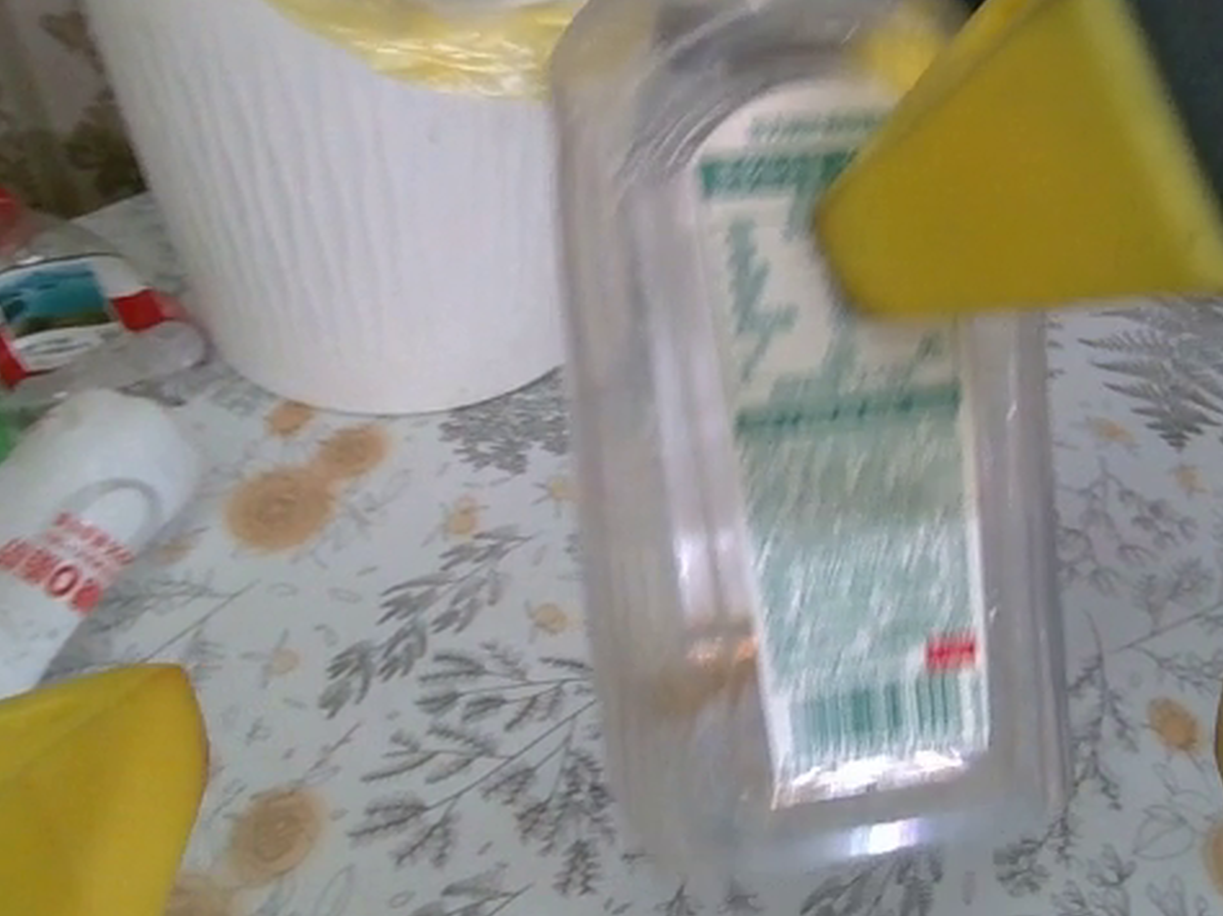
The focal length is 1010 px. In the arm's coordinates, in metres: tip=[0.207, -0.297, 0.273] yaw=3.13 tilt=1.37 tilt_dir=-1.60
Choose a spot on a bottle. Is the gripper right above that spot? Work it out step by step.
Bottle: at (816, 517)
Where the gripper would land: (681, 863)
Error right in the image ≈ 0.013 m
Error up in the image ≈ 0.023 m
Image right, in the arm's axes = (cos(yaw), sin(yaw)) = (cos(3.13), sin(3.13)) = (-1.000, 0.012)
Image up, in the arm's axes = (-sin(yaw), cos(yaw)) = (-0.012, -1.000)
Move = error right × image right + error up × image up = 0.013 × (-1.000, 0.012) + 0.023 × (-0.012, -1.000) = (-0.013, -0.023) m
Goal = tip + move = (0.207, -0.297) + (-0.013, -0.023) = (0.194, -0.320) m
Length of the move = √((-0.013)² + (-0.023)²) = 0.026 m
Lined up (within 0.02 m)? 0.026 ≥ 0.02, so no
